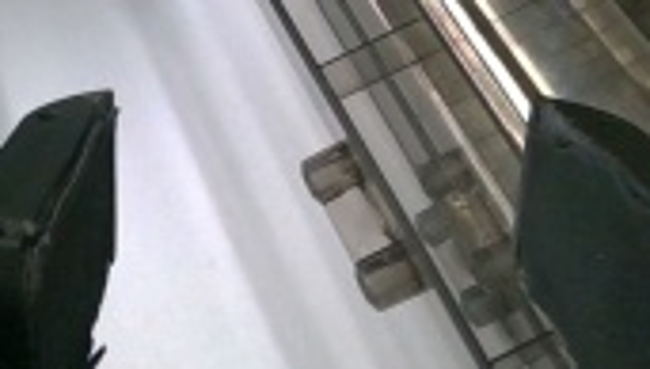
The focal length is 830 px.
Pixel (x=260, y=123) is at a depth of 286 millimetres.
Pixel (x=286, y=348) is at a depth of 256 millimetres.
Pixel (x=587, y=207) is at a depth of 89 millimetres.
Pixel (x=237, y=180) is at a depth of 279 millimetres.
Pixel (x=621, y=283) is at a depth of 84 millimetres.
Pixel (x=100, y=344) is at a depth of 264 millimetres.
